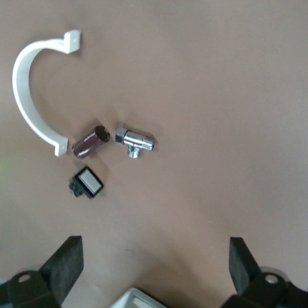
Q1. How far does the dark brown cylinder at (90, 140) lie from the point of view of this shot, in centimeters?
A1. around 38.9 cm

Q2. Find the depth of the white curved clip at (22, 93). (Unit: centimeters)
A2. around 40.6 cm

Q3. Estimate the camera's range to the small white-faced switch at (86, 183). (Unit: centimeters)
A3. around 43.3 cm

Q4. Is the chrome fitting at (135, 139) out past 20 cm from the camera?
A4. yes

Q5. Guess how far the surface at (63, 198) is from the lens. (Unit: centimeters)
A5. around 50.8 cm

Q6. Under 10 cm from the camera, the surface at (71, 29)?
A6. no

